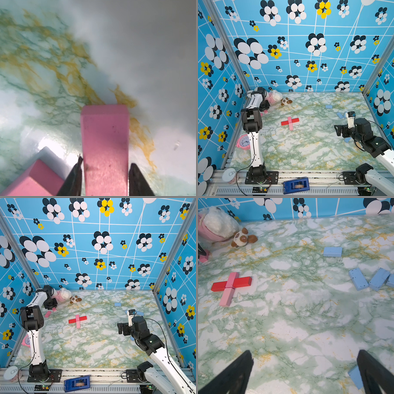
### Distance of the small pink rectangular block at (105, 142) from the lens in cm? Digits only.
8.3

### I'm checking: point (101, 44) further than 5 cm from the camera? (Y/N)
Y

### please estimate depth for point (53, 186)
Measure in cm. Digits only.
10.4

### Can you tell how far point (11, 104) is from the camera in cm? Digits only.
9.7

